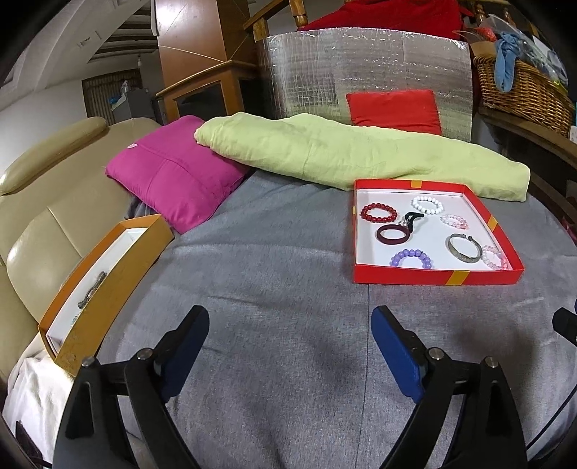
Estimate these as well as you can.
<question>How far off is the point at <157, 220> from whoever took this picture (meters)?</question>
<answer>0.393 meters or so.</answer>
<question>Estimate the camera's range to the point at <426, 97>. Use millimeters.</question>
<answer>658 millimeters, roughly.</answer>
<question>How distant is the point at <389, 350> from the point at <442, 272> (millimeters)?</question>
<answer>Roughly 189 millimeters.</answer>
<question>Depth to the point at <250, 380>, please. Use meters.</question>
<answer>0.192 meters.</answer>
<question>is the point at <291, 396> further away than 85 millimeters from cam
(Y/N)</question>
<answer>Y.</answer>
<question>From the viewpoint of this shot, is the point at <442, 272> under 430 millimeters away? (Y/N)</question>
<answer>Y.</answer>
